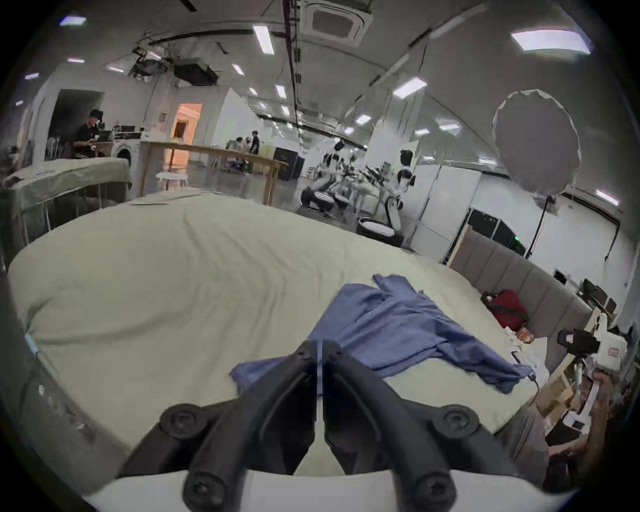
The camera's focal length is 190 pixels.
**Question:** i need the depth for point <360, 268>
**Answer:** about 67.3 centimetres

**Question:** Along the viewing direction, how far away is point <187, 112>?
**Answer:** about 438.2 centimetres

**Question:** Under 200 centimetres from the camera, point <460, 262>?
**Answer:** yes

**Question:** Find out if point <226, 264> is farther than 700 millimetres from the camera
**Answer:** no

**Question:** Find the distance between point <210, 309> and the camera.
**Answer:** about 28.4 centimetres

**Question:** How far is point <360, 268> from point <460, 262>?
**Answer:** about 103.9 centimetres

